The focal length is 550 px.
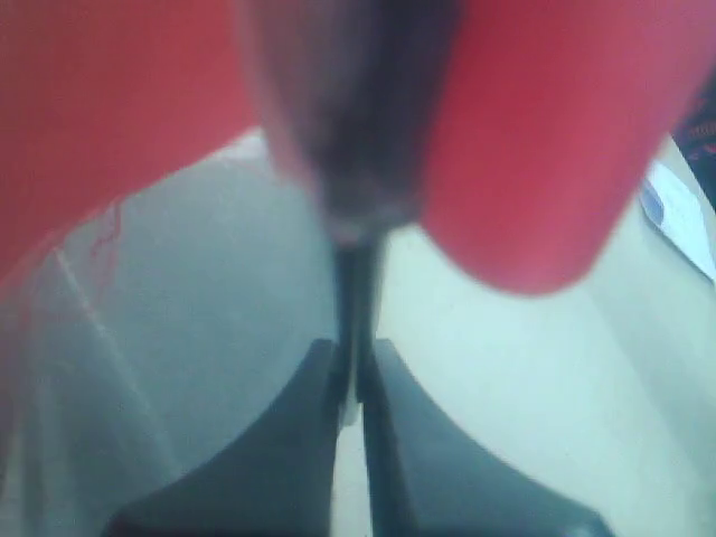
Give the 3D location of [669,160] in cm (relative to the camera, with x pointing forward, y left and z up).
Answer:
(61.7, -34.8, 9.2)

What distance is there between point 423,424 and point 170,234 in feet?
0.51

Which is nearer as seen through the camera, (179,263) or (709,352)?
(179,263)

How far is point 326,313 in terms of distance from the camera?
0.23 m

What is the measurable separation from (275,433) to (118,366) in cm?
12.3

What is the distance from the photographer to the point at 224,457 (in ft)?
0.23

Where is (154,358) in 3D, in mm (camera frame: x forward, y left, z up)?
(188, 68, -39)

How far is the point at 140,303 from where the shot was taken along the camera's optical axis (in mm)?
193

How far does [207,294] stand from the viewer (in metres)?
0.21

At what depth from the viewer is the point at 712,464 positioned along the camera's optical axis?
0.41 m

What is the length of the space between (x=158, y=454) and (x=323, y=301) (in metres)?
0.09

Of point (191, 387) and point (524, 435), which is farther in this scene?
point (524, 435)

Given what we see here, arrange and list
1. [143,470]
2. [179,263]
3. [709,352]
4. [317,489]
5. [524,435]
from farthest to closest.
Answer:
[709,352], [524,435], [179,263], [143,470], [317,489]

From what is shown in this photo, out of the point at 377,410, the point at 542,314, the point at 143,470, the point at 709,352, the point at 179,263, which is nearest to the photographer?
the point at 377,410

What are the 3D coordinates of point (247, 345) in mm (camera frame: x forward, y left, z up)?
(210, 41, -39)

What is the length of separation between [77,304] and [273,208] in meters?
0.09

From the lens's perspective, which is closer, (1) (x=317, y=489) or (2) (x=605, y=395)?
(1) (x=317, y=489)

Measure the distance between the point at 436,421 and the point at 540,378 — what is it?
0.888 feet

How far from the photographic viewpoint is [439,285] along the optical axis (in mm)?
303

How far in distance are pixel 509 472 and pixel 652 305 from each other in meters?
0.46

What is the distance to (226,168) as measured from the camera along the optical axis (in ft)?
0.77

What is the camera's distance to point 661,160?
59.9cm

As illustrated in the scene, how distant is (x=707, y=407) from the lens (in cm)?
44.9
